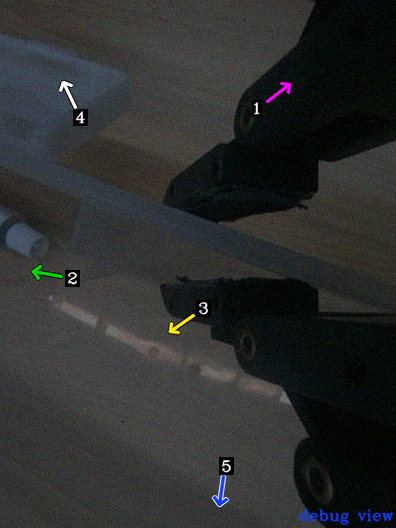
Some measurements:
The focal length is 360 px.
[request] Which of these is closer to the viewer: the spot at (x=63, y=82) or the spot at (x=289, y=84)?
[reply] spot at (x=289, y=84)
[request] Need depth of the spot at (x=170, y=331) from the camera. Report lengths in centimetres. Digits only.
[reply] 18.0
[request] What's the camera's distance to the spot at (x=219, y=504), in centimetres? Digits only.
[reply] 17.7
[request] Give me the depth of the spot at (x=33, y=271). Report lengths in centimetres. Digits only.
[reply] 20.1
